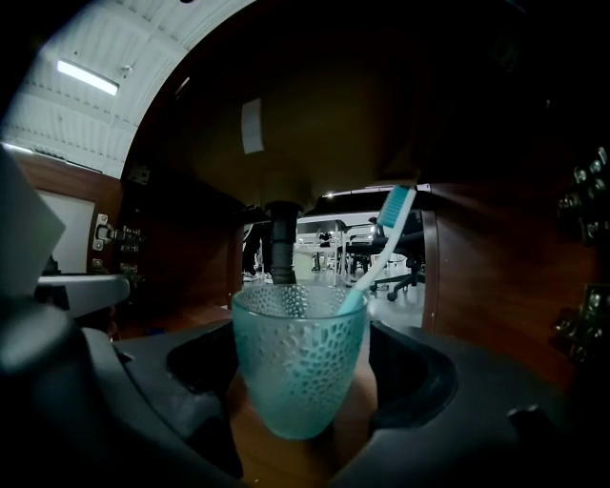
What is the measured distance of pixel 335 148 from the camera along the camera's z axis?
0.466 ft

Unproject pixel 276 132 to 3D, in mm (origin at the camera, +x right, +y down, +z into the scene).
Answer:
(-29, -125, 127)

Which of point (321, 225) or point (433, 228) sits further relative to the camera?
point (321, 225)

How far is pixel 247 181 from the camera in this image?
8.07 inches

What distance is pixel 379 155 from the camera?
156 millimetres

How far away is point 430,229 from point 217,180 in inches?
17.15

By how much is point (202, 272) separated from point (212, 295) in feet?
0.257

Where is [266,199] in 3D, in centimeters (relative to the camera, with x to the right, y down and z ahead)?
(-5.3, -6.9, 19.2)

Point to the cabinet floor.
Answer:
(256, 462)

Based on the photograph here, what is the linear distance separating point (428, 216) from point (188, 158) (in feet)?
1.608

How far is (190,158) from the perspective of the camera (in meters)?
0.177

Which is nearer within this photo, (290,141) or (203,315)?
(290,141)

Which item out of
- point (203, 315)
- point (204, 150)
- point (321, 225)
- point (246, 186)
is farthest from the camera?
point (321, 225)

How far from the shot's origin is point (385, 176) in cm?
30.6

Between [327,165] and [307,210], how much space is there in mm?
73

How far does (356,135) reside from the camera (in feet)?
0.414

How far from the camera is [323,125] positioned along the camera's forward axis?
0.119 metres

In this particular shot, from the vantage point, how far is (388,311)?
71.8cm
